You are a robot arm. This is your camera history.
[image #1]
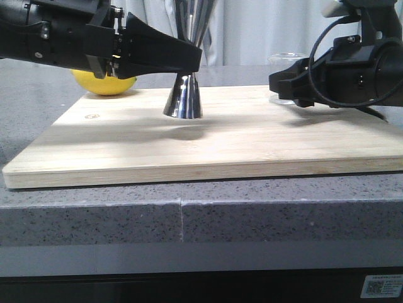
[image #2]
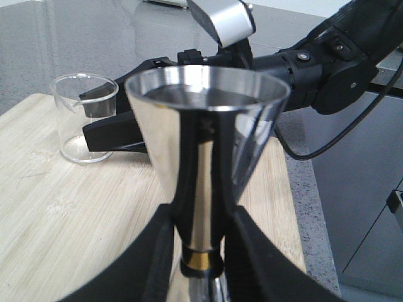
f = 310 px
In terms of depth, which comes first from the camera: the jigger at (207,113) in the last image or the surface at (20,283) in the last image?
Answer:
The jigger at (207,113) in the last image
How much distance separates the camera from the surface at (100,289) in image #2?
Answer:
About 2.5 in
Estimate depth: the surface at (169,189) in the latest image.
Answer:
About 3.7 in
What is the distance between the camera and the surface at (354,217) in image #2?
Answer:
About 36.5 in
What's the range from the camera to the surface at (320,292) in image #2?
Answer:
About 2.6 in
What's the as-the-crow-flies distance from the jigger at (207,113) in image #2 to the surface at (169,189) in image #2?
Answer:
About 1.3 in
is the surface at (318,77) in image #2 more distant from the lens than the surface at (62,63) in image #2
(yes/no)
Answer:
No
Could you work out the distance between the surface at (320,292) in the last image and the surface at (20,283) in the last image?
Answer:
About 6.6 in
